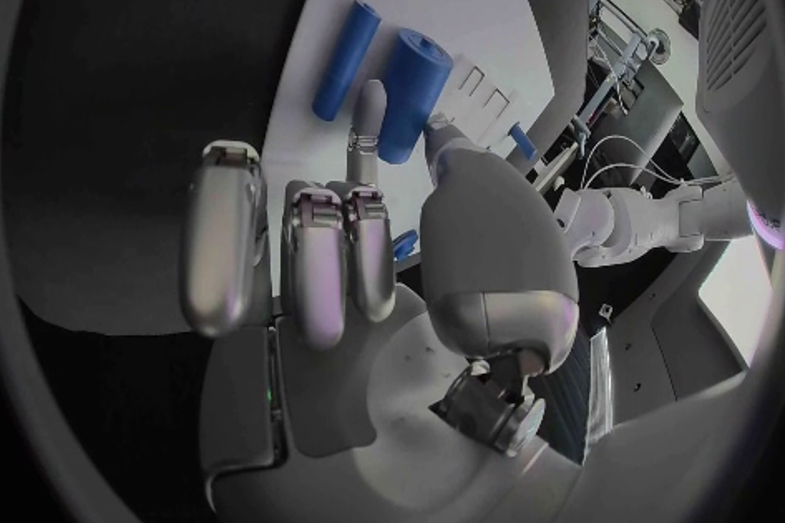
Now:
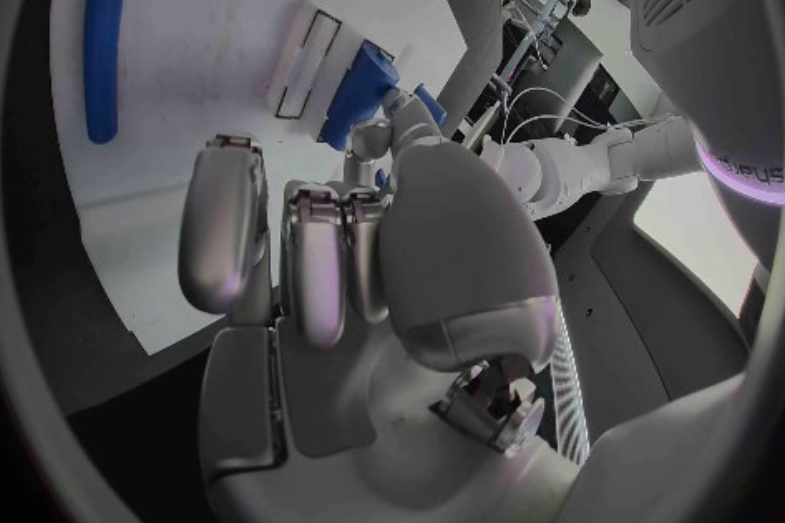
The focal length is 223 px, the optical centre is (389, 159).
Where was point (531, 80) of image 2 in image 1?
[611, 125]
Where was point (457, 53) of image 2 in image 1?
[546, 97]
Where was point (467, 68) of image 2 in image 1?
[552, 110]
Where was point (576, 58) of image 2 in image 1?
[657, 105]
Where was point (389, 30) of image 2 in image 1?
[503, 77]
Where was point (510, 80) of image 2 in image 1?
[589, 122]
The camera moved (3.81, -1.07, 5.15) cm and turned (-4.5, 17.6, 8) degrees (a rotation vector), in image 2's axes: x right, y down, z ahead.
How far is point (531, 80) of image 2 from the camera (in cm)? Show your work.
In image 1: (611, 125)
Lens distortion: too large to triangulate
Estimated depth ≈ 128.3 cm
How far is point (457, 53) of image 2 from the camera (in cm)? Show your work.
In image 1: (546, 97)
Lens distortion: too large to triangulate
Estimated depth ≈ 30.7 cm
